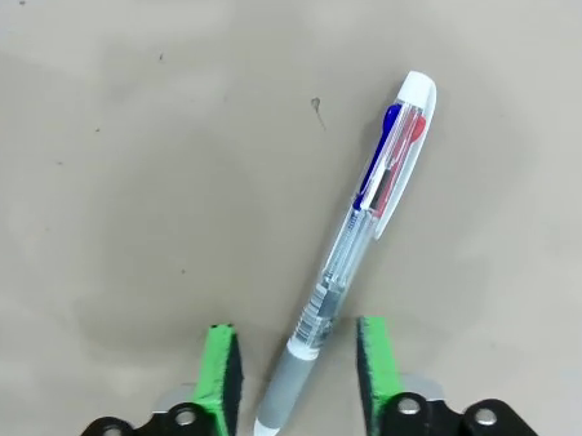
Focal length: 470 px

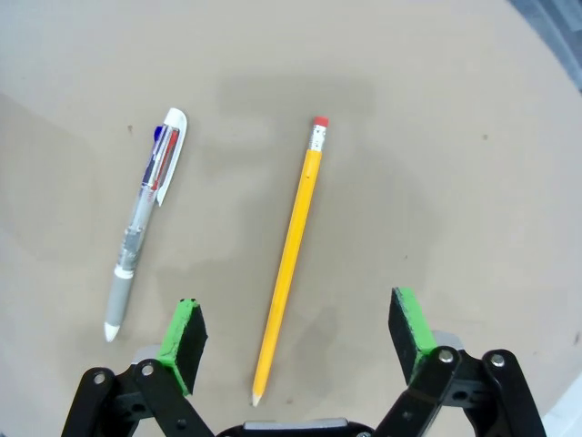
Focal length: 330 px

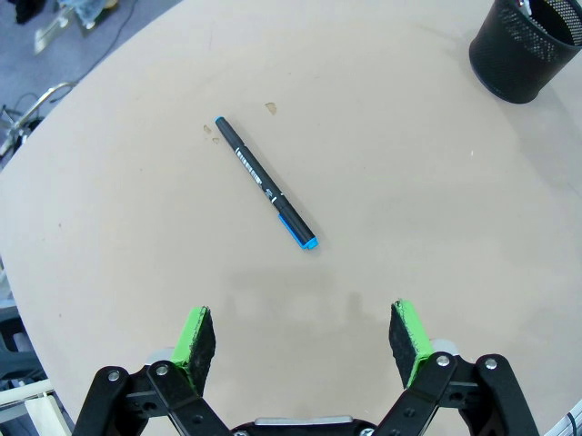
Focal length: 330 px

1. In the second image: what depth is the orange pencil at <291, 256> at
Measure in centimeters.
17.0
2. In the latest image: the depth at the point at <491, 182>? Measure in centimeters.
22.6
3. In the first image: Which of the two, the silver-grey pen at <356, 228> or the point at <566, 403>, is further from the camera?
point at <566, 403>
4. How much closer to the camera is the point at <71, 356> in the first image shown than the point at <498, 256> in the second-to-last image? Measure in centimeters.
3.5
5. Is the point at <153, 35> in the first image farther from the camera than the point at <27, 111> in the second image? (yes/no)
no
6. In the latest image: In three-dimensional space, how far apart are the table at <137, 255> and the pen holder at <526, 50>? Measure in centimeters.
34.5
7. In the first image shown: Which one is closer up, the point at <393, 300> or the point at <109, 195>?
point at <109, 195>
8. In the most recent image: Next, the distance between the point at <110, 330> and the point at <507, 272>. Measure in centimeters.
33.3
